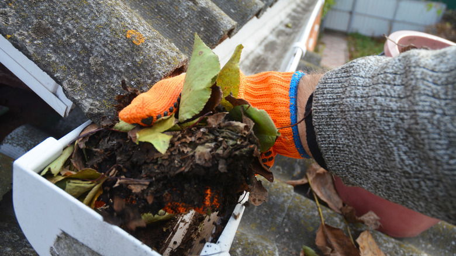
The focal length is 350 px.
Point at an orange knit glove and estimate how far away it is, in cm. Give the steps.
Pixel: (250, 90)
Edges: (122, 110), (296, 111)
Apparent span = √((296 − 122)² + (111 − 110)²) = 174 px
Real span ≈ 18.8 cm
Distance from the camera = focal length × real span / apparent span = 350 × 18.8 / 174 = 37.8 cm
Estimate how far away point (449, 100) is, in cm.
26.5
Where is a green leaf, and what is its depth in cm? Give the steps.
Pixel: (197, 80)
Edges: (188, 118), (207, 46)
Apparent span = √((207 − 188)² + (118 − 46)²) = 74 px
Real span ≈ 6.9 cm
Distance from the camera = focal length × real span / apparent span = 350 × 6.9 / 74 = 32.6 cm
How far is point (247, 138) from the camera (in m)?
0.309
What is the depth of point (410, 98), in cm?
28.2
